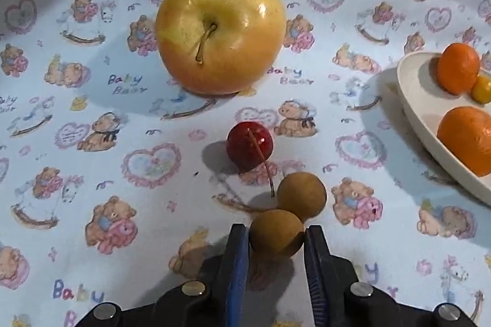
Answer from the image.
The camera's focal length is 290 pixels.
[INFO] dist the red cherry-like fruit at [249, 146] to the big yellow apple at [219, 29] (centimetres): 7.4
[INFO] direct distance the cream plate at [485, 197]–the small round brown fruit at [276, 231] (centimetres): 13.3
[INFO] camera range to the red cherry-like fruit at [249, 146] (centimetres): 15.7
[INFO] object width the red cherry-like fruit at [249, 146] (centimetres): 2.6
[INFO] closer one (the cream plate, the small round brown fruit at [276, 231]): small round brown fruit
